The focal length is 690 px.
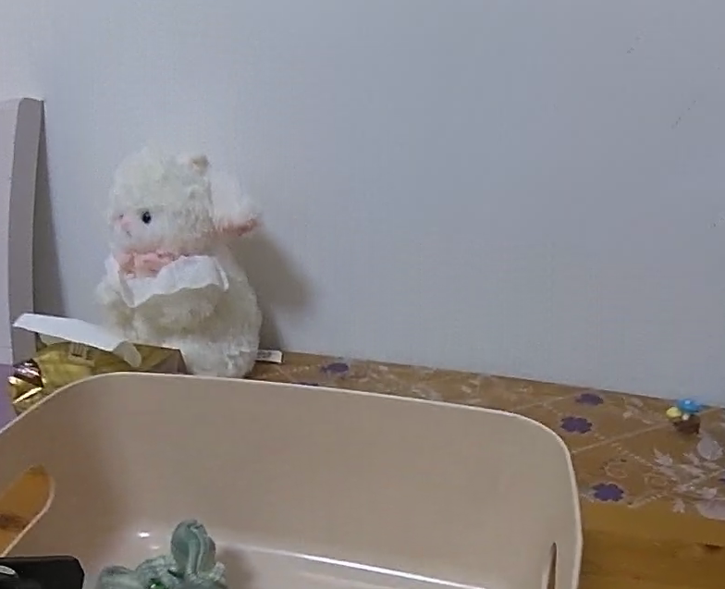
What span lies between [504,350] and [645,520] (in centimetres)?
24.7

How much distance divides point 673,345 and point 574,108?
23.9cm

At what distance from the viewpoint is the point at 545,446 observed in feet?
1.084

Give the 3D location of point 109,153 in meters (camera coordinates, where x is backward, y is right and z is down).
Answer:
(-0.700, -0.270, -0.160)

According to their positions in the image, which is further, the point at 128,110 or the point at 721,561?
the point at 128,110

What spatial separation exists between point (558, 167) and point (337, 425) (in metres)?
0.337

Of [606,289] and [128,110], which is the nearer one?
[606,289]

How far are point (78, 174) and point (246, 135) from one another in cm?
21.0

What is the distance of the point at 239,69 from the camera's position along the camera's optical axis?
635 mm

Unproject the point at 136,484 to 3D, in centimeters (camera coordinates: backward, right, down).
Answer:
(-42.0, -14.9, 11.7)

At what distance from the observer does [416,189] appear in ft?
2.067

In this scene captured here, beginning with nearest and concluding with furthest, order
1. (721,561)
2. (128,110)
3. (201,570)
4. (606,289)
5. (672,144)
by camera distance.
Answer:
(201,570) < (721,561) < (672,144) < (606,289) < (128,110)

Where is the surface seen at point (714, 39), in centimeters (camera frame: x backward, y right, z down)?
(-51.3, 28.8, -23.7)

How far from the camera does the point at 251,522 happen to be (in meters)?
0.411

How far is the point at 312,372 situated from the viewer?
67.0 cm

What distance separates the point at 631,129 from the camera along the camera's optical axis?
560 mm

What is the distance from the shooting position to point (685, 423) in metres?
0.567

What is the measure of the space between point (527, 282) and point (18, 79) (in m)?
0.601

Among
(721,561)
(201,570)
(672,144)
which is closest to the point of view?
(201,570)

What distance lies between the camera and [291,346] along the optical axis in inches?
28.08

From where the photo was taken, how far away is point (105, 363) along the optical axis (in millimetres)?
534

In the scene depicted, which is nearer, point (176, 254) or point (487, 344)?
point (176, 254)

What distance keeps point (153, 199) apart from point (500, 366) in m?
0.361
